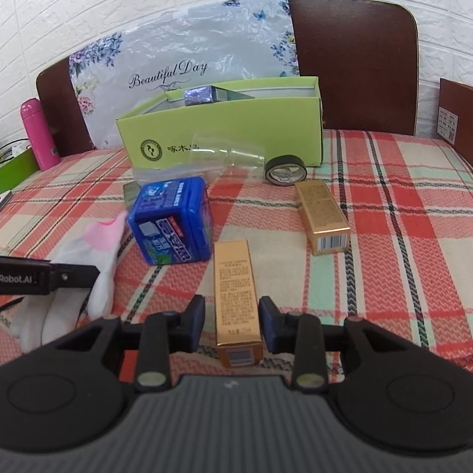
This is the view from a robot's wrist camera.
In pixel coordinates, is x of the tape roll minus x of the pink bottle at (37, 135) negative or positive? positive
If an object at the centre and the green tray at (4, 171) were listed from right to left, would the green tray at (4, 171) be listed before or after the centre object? after
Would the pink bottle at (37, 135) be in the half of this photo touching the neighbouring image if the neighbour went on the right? no
